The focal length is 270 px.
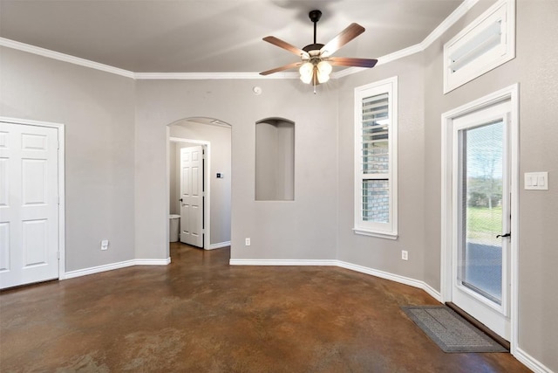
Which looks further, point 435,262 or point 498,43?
point 435,262

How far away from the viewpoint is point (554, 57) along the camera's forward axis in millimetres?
1782

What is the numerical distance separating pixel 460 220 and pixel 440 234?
0.28 metres

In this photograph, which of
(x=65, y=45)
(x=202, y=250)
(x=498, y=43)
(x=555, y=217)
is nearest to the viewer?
(x=555, y=217)

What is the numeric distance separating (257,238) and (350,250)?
1.47m

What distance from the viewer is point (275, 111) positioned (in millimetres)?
4312

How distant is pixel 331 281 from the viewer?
362 centimetres

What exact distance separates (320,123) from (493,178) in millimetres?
2439

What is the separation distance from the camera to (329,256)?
4.29 m

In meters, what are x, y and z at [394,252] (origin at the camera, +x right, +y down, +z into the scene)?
(1.57, 0.89, 3.64)

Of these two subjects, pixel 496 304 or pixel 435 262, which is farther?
pixel 435 262

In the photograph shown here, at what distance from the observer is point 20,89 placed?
3.37 m

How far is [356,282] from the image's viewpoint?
359cm

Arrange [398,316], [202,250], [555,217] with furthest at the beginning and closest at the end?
[202,250] > [398,316] > [555,217]

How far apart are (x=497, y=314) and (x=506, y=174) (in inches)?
47.1

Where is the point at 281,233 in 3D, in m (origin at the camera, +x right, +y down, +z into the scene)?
(0.04, 0.76, 4.34)

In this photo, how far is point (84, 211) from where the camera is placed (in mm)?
3859

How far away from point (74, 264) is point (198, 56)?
134 inches

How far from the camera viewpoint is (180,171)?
6039mm

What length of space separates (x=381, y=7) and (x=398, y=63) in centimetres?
109

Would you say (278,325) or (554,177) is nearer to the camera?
(554,177)

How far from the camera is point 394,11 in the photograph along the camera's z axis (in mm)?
2738

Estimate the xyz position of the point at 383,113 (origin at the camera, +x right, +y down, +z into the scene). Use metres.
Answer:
(1.47, -1.02, 3.76)
